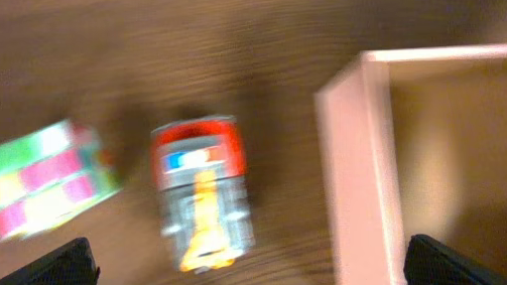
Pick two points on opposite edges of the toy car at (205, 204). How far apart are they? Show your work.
Actual size ≈ 9.8 cm
Opposite edges: (192, 119), (215, 268)
Size in the image = √((215 - 192)² + (268 - 119)²) = 151 px
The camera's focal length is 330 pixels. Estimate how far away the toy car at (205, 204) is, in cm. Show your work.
Distance = focal length · actual size / size in the image = 330 · 9.8 / 151 = 21.4 cm
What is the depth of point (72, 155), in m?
0.211
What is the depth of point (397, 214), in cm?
28.1
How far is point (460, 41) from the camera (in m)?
0.307
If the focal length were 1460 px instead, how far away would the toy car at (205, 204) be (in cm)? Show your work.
Distance = focal length · actual size / size in the image = 1460 · 9.8 / 151 = 94.8 cm
